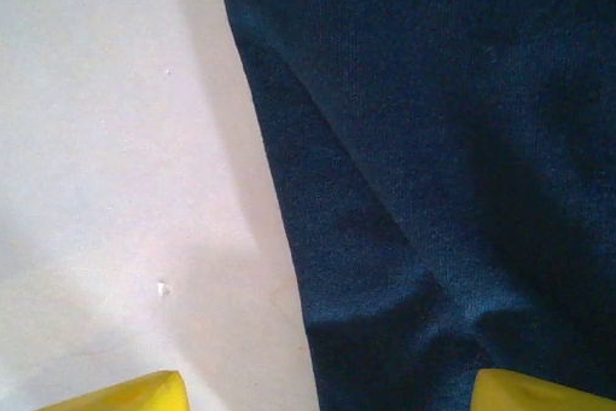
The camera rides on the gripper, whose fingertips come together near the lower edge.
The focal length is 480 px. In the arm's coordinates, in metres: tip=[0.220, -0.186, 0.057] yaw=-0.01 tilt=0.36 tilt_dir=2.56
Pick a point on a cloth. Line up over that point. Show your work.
Cloth: at (476, 171)
Going straight down, the gripper lands at: (372, 309)
Gap right in the picture ≈ 0.025 m
Gap up in the picture ≈ 0.039 m
Picture right, in the arm's axes = (cos(yaw), sin(yaw)) = (cos(-0.01), sin(-0.01)) = (1.000, -0.010)
Picture up, in the arm's axes = (-sin(yaw), cos(yaw)) = (0.010, 1.000)
Move = gap right * picture right + gap up * picture up = 0.025 * (1.000, -0.010) + 0.039 * (0.010, 1.000) = (0.025, 0.039) m
New position = tip + move = (0.220, -0.186) + (0.025, 0.039) = (0.245, -0.147) m
Distance to move = sqrt(0.025^2 + 0.039^2) = 0.046 m
Already lined up (within 0.02 m)? 0.046 >= 0.02, so no
